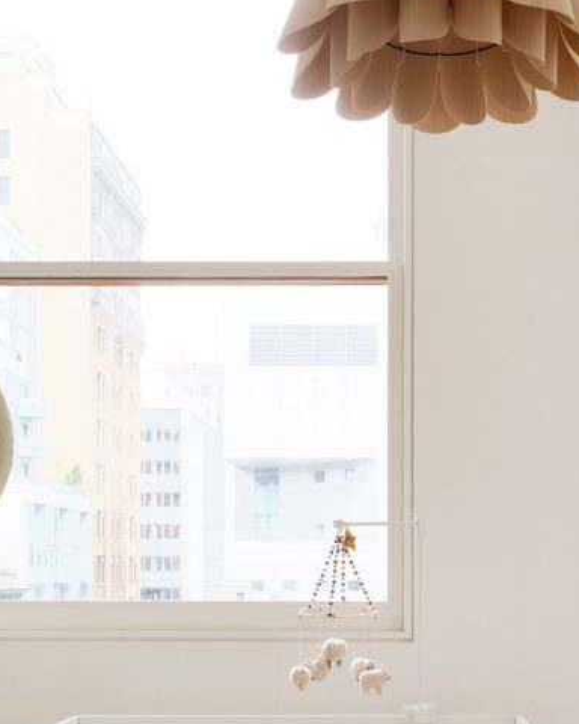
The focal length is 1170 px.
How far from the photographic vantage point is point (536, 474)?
9.45ft

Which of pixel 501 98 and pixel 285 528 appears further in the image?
pixel 285 528

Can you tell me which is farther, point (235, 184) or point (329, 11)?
point (235, 184)

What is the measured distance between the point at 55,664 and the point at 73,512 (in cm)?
39

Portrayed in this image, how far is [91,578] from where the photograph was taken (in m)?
2.99

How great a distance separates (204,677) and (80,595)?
15.5 inches

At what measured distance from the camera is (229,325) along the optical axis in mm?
3080

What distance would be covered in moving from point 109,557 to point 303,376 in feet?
2.25

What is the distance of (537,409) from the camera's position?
2906 mm

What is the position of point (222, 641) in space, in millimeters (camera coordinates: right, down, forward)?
(-170, 700, 2874)

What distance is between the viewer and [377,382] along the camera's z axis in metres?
3.03

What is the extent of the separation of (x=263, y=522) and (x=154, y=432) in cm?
37

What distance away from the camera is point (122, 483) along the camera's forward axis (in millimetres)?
3032

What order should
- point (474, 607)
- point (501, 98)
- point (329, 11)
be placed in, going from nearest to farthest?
1. point (329, 11)
2. point (501, 98)
3. point (474, 607)

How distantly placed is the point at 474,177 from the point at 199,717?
1.50 m

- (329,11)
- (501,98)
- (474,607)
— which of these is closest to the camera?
(329,11)

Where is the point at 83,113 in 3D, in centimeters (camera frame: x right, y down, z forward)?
(-53, -63, 318)

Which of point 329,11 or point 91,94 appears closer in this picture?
point 329,11

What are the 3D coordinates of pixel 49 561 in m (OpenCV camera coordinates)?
(-0.62, 0.52, 3.00)

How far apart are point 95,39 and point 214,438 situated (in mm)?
1081

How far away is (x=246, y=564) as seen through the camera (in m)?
2.97

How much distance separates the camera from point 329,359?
304 centimetres

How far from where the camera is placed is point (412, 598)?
2.86 m
